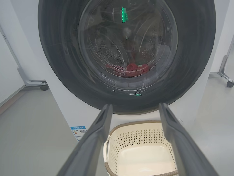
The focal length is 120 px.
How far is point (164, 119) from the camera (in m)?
0.09
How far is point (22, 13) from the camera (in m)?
0.28
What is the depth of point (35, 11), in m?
0.29
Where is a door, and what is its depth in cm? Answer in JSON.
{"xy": [191, 48], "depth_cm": 34.2}
